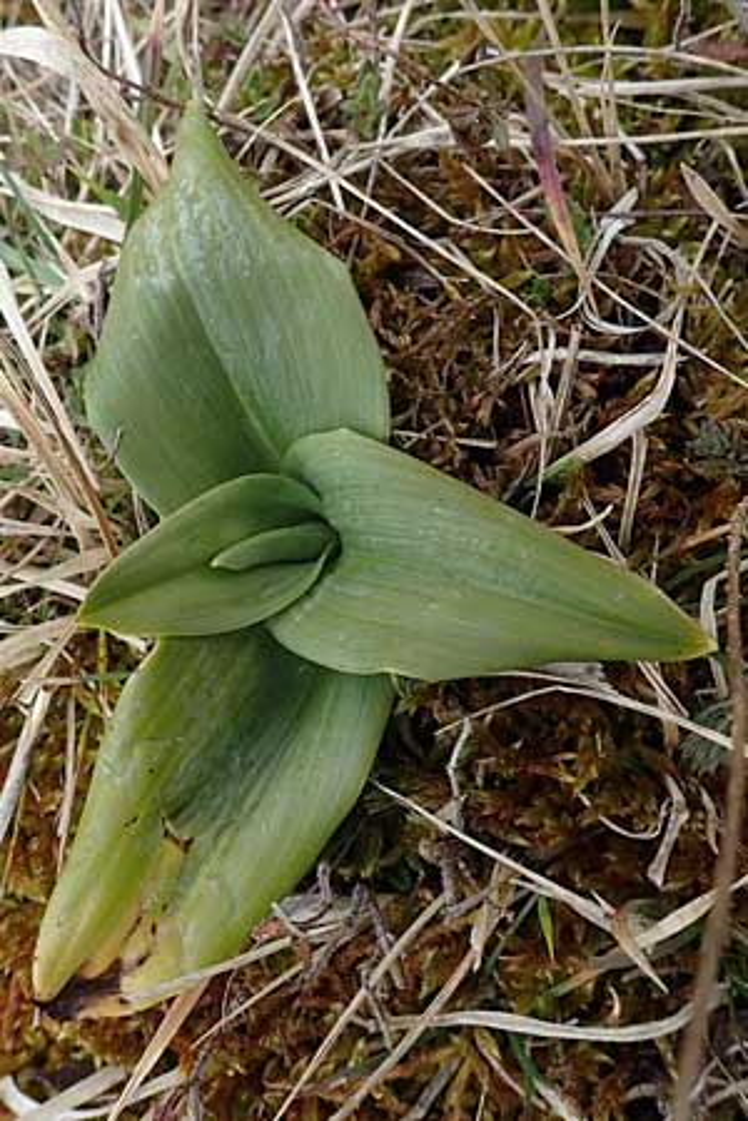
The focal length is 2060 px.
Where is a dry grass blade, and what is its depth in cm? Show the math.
Pixel: (564, 1030)
Edges: (397, 1022), (714, 1005)
Apparent span = √((714 − 397)² + (1022 − 1005)²) = 317 px
Physical span ≈ 4.5 cm
Depth = focal length × physical span / apparent span = 2060 × 4.5 / 317 = 29.2 cm
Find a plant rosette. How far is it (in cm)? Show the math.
Pixel: (275, 589)
Edges: (223, 955), (320, 252)
Apparent span = √((320 − 223)² + (955 − 252)²) = 710 px
Physical span ≈ 10.0 cm
Depth = focal length × physical span / apparent span = 2060 × 10.0 / 710 = 29.0 cm
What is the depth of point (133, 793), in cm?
28.7
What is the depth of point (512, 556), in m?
0.268
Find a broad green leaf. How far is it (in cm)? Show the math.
Pixel: (457, 581)
Edges: (287, 472), (711, 646)
Apparent span = √((711 − 287)² + (646 − 472)²) = 458 px
Physical span ≈ 6.1 cm
Depth = focal length × physical span / apparent span = 2060 × 6.1 / 458 = 27.4 cm
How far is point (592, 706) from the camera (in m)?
0.298
